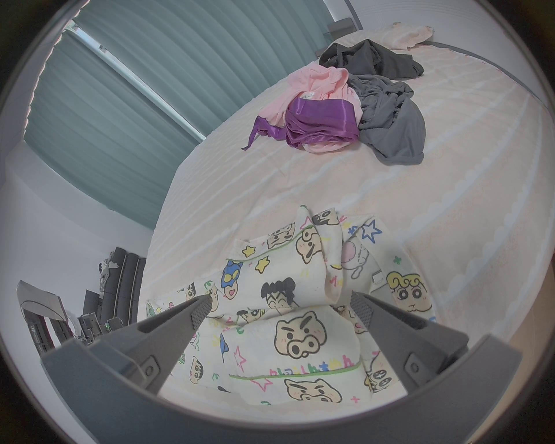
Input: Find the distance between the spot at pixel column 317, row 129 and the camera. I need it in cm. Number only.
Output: 22
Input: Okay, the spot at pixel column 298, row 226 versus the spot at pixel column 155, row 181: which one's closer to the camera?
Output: spot at pixel column 298, row 226
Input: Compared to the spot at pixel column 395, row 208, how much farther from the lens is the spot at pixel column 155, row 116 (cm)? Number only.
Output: 83
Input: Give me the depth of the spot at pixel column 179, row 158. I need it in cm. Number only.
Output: 139
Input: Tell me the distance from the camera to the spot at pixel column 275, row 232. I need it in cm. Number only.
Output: 22
